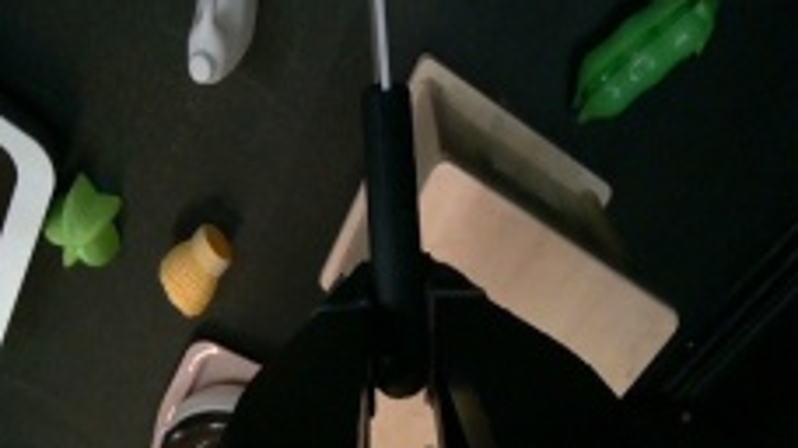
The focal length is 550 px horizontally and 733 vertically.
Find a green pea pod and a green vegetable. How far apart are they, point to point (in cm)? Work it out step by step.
Green pea pod: pixel (677, 26), depth: about 30.5 cm
Green vegetable: pixel (78, 222), depth: about 36.0 cm
Gap across the image: about 37.3 cm
Depth gap = 36.0 - 30.5 = 5.5 cm
Straight-line distance = sqrt(gap across the image^2 + depth gap^2) = sqrt(37.3^2 + 5.5^2) = 37.7 cm
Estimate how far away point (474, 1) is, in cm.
32.3
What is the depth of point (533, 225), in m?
0.26
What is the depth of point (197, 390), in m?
0.44
